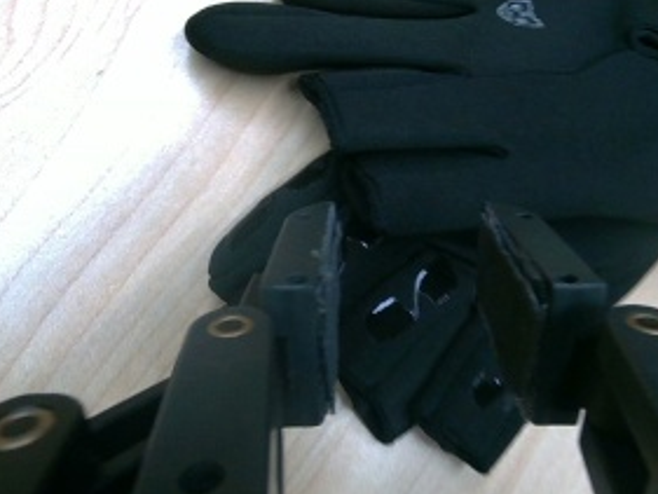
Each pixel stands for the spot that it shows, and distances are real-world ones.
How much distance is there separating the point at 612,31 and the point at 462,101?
0.229 feet

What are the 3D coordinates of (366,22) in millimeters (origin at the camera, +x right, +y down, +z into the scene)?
(11, -67, 152)

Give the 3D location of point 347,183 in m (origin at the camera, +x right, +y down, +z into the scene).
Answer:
(0.005, -0.017, 0.140)

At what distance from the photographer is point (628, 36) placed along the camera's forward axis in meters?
0.16

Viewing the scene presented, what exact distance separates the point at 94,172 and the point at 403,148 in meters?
0.08

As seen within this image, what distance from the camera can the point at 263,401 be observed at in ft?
0.20

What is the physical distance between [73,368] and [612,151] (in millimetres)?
162

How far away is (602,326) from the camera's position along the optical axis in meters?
0.07

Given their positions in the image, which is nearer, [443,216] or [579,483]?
[443,216]

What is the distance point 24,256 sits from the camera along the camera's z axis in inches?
5.32

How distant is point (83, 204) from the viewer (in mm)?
141

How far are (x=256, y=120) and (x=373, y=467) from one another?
10.7 cm

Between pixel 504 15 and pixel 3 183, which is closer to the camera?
pixel 3 183

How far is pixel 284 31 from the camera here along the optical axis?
0.15 m

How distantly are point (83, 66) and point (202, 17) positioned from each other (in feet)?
0.12

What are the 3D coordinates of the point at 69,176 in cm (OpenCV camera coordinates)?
(-6.8, -1.9, 14.1)

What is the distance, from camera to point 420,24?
153 millimetres

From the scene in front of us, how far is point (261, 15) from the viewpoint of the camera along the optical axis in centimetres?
15.0

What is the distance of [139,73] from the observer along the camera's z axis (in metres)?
0.15

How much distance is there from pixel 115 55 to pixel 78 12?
16 mm
